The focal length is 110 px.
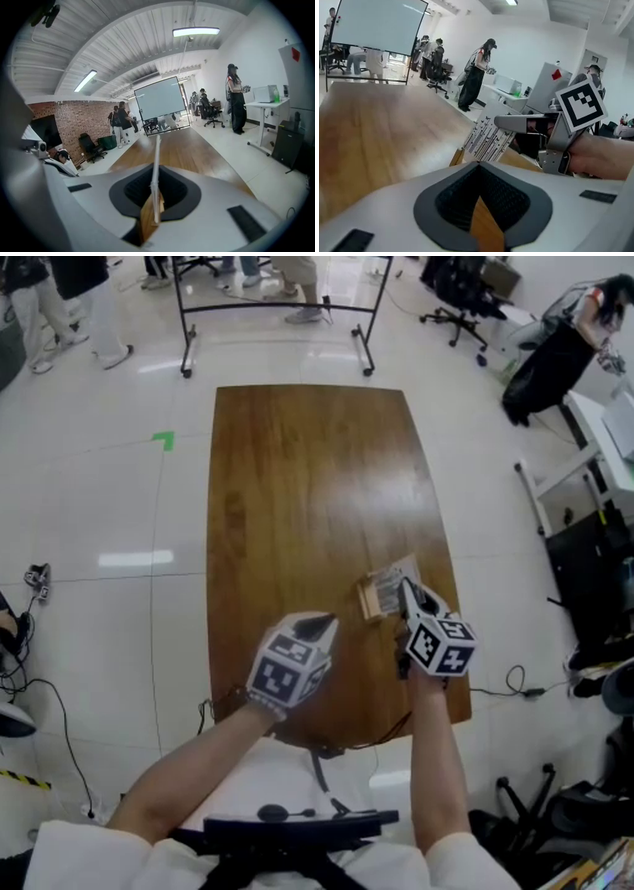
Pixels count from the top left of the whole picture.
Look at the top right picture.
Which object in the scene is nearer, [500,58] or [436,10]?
[500,58]

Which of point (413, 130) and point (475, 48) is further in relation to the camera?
point (475, 48)

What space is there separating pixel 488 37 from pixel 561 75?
2467 mm

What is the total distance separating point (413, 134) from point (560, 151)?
38.6 centimetres

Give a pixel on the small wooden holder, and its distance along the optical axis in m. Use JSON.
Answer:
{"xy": [458, 156], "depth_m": 0.286}

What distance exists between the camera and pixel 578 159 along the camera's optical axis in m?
0.148

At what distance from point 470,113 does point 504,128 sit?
2.416 metres

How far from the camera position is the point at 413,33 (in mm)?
1253

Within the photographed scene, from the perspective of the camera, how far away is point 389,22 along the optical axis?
93.2 centimetres

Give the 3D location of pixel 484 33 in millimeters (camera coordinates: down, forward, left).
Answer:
(-2816, 2785, -237)

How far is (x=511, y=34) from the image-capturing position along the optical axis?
235.6 centimetres

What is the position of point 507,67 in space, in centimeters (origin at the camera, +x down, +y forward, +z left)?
(-152.0, 264.5, -80.8)

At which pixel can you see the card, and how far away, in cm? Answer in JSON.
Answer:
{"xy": [485, 138], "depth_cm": 25.9}

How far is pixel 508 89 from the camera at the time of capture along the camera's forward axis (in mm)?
1753

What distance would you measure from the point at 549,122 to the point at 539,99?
196.7 centimetres

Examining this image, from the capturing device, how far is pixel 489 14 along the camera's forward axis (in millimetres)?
2531

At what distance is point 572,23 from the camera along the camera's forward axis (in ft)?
4.735

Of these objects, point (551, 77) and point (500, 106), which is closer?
point (500, 106)

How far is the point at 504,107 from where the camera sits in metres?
0.239
